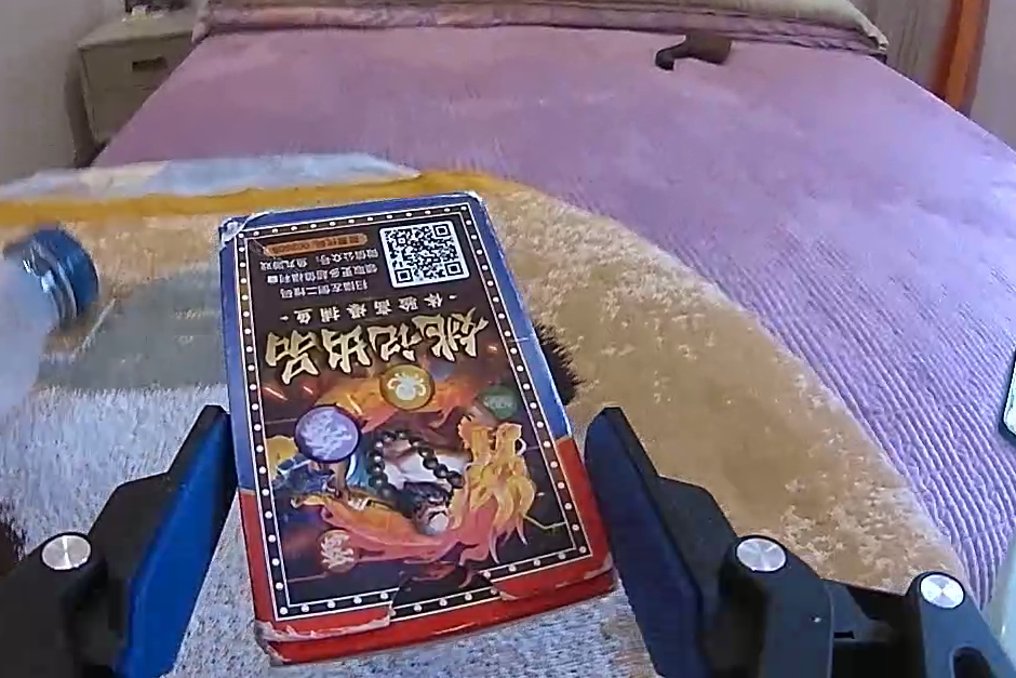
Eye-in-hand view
**Question:** closer one? the printed box / the bed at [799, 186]
**Answer:** The printed box.

**Question:** Based on this photo, what's the distance between the printed box at [410, 413] and the bed?
**Answer:** ~84.1 cm.

**Question:** For a two-finger grasp, how wide is the printed box?
**Answer:** ~5.8 cm.

